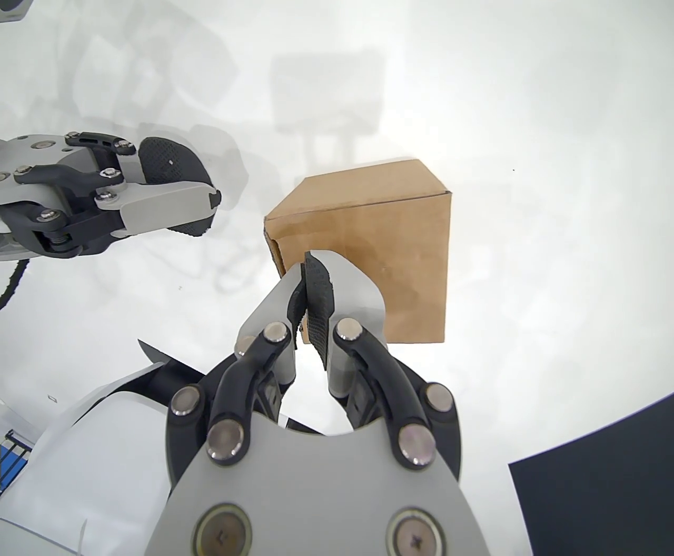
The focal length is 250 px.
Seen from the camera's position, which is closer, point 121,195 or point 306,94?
point 121,195

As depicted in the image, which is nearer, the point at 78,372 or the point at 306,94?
the point at 306,94

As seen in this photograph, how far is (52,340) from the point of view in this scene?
1.608m

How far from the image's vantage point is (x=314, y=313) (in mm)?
108

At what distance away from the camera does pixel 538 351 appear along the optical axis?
9.12 inches

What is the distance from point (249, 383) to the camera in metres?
0.067

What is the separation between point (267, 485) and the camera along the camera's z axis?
0.168ft

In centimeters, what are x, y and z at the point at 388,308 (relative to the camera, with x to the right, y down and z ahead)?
(3.4, 2.2, 13.8)

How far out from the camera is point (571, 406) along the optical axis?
0.861 ft

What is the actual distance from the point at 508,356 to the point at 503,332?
0.116 feet

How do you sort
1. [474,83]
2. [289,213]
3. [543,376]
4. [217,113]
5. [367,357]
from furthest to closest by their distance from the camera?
[543,376] > [217,113] > [474,83] > [289,213] > [367,357]

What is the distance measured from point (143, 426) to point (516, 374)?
1.628 ft

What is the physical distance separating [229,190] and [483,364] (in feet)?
0.969

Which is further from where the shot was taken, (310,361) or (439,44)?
(310,361)

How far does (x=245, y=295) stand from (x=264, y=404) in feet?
0.638

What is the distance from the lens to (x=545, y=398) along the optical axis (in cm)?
26.3

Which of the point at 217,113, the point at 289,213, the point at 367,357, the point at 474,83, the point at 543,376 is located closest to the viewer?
the point at 367,357

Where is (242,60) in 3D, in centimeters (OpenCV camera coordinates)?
(-5.2, -13.2, 15.4)

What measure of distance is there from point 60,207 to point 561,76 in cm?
27.3

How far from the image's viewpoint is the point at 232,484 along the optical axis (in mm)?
51

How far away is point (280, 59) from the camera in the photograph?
0.151 m

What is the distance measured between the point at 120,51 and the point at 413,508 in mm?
278

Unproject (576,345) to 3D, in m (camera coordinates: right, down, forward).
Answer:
(0.240, 0.073, 0.219)
